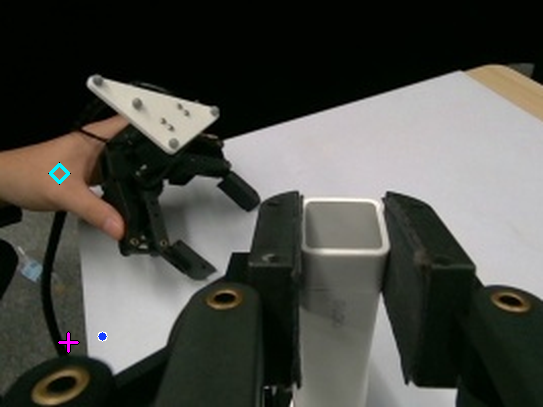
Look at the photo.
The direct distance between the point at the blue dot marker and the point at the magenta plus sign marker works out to 96.0 cm.
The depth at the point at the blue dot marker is 34.1 cm.
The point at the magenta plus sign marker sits 117.5 cm from the camera.
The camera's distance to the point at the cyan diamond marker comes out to 35.0 cm.
